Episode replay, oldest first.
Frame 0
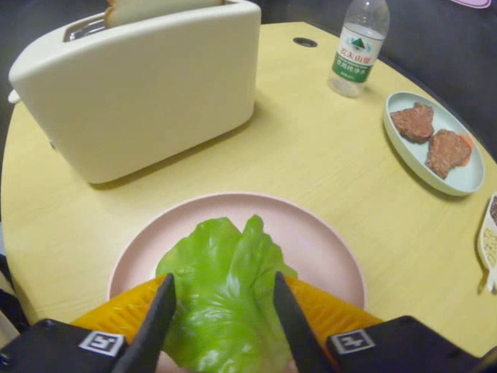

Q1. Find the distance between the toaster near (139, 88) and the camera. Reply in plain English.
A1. It's about 154 millimeters away.

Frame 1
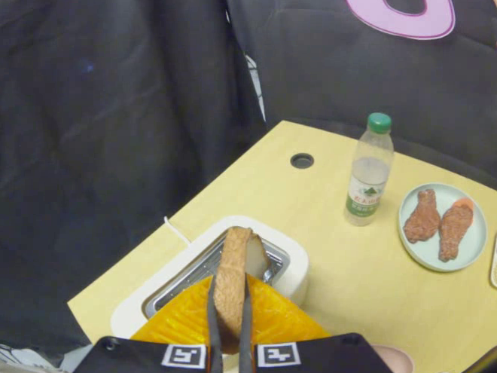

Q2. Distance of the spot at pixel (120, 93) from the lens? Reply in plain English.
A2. That's 503 millimeters.

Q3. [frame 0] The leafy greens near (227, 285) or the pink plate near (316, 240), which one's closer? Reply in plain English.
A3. Closer: the leafy greens

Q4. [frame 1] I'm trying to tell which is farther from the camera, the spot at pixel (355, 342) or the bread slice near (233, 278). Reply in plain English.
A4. That would be the bread slice near (233, 278).

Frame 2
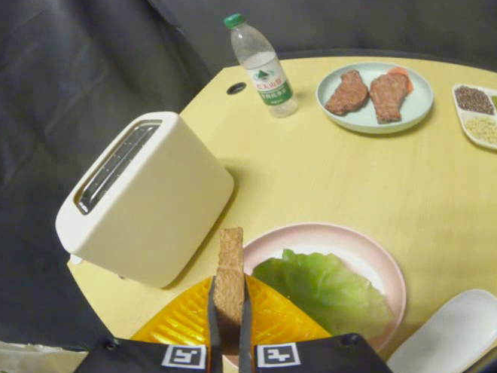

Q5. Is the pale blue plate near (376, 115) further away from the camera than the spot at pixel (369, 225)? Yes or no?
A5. yes

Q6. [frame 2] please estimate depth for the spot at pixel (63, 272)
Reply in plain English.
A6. About 641 millimeters.

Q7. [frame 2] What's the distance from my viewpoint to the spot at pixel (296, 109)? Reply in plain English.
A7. About 432 millimeters.

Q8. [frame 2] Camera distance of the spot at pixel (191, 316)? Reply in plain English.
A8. The spot at pixel (191, 316) sits about 94 millimeters away.

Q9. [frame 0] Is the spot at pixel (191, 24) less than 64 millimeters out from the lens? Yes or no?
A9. no

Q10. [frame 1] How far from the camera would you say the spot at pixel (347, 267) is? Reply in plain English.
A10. Its depth is about 358 millimeters.

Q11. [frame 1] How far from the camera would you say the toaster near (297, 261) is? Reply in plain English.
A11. Looks like 217 millimeters.

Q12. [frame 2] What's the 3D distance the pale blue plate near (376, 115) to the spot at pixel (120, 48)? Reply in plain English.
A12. About 766 millimeters apart.

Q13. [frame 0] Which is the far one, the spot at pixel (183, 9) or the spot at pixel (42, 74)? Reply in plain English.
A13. The more distant is the spot at pixel (183, 9).

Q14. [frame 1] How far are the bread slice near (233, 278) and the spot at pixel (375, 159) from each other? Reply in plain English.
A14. Around 275 millimeters.

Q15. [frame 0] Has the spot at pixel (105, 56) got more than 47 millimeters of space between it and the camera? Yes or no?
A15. yes

